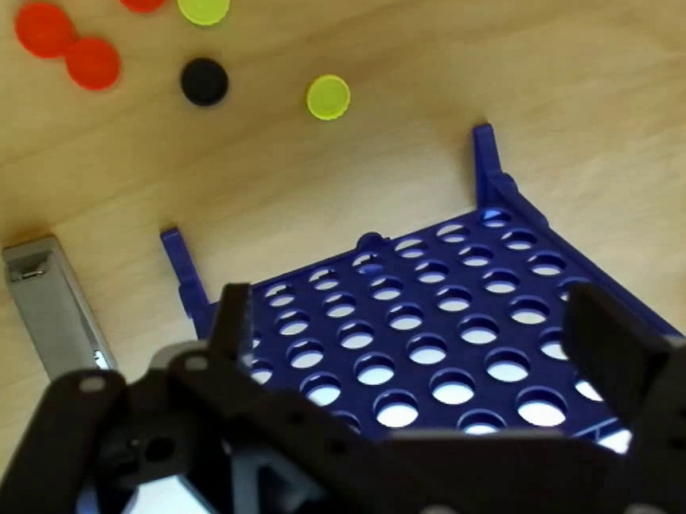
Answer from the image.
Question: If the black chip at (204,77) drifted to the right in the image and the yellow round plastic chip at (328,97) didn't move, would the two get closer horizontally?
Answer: yes

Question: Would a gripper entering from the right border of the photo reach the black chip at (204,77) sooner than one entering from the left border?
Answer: no

